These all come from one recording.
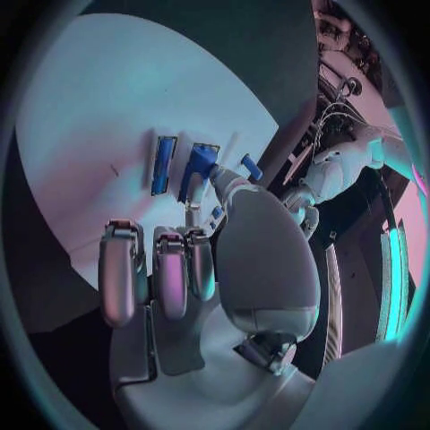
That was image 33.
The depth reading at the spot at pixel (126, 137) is seven centimetres.
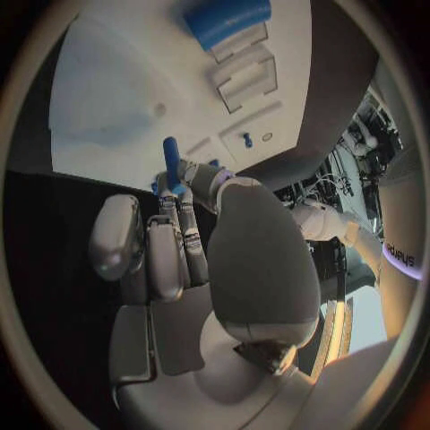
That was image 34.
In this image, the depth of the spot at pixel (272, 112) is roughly fifteen centimetres.
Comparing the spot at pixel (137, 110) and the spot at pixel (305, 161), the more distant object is the spot at pixel (305, 161).
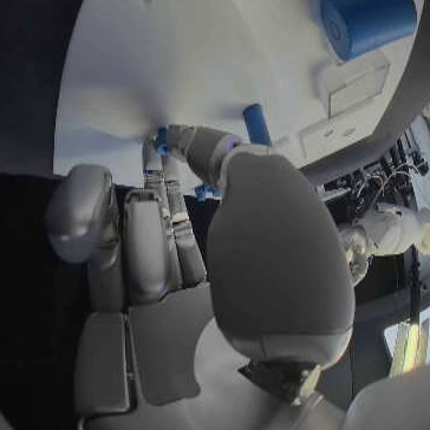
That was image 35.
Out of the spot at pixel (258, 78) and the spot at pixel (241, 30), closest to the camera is the spot at pixel (241, 30).
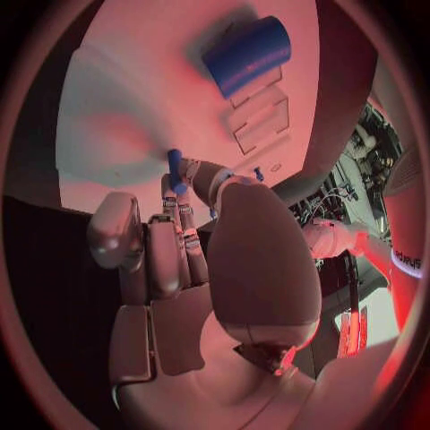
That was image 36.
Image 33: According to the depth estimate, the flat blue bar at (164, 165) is ten centimetres from the camera.
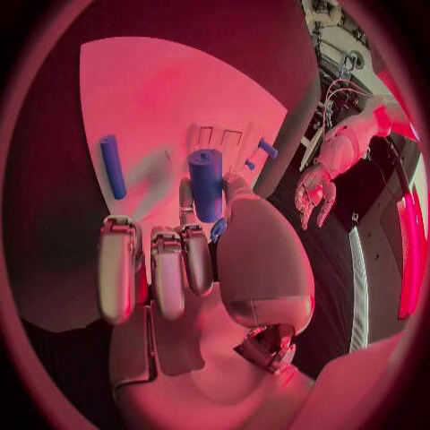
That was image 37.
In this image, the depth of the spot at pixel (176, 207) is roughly nineteen centimetres.
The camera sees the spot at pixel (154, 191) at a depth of fourteen centimetres.
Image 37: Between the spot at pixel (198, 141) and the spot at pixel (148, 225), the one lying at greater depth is the spot at pixel (148, 225).
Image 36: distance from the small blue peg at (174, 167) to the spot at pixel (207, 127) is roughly five centimetres
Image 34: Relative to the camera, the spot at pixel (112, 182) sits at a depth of twenty-one centimetres.
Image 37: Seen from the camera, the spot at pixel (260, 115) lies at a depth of eighteen centimetres.
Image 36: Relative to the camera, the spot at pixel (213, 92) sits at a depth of nine centimetres.
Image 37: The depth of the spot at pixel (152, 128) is ten centimetres.
